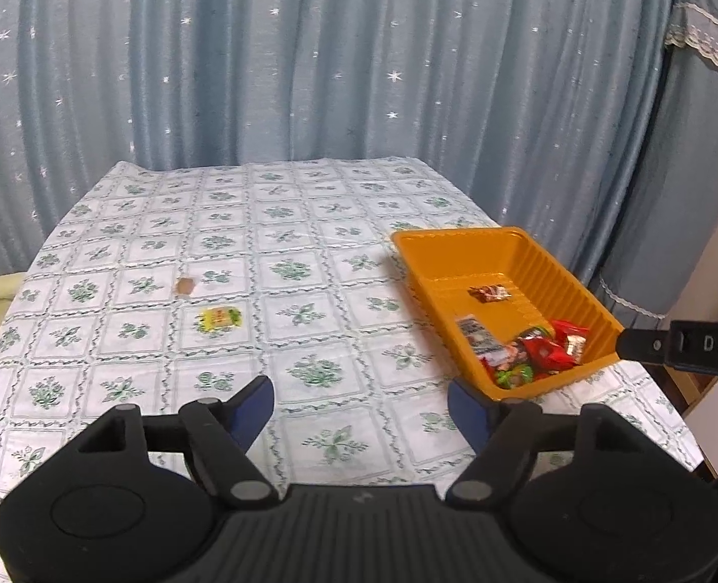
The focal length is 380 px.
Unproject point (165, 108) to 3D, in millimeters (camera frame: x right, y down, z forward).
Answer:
(-457, -433, 734)

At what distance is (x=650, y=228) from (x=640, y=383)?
3.219 feet

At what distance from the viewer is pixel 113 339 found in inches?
14.72

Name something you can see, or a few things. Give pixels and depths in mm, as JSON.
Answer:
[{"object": "table", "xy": [320, 325], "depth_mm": 434}, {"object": "tablecloth", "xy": [296, 285], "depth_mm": 486}, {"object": "orange tray", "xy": [564, 274], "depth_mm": 445}, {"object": "small brown candy", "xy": [185, 286], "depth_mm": 459}, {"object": "yellow packet", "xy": [219, 319], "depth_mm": 414}]

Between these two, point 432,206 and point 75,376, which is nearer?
point 75,376

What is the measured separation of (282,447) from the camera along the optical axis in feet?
1.001

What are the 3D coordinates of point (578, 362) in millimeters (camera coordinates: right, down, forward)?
(250, 81, 375)

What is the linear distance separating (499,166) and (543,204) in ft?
1.241

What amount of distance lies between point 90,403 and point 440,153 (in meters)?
1.055

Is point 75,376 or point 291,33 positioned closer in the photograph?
point 75,376

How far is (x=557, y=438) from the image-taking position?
0.082 metres

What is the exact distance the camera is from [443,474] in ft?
0.964

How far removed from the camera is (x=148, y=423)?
0.085 meters

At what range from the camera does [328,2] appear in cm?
68.2

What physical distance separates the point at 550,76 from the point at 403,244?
93.1 centimetres

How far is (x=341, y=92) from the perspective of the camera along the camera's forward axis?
863 mm

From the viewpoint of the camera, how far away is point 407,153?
0.953 meters

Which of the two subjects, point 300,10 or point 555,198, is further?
point 555,198
